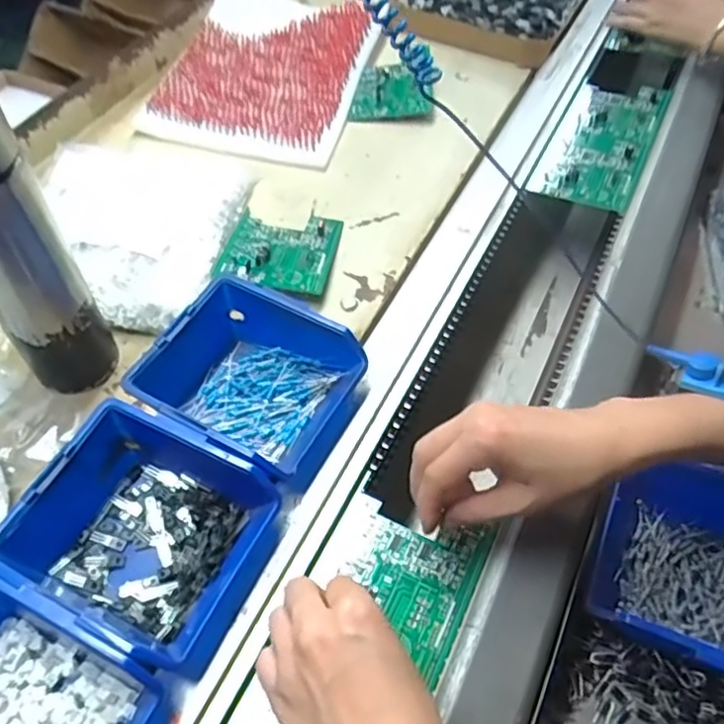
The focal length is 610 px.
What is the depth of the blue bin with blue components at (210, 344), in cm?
44.5
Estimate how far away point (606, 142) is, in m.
0.63
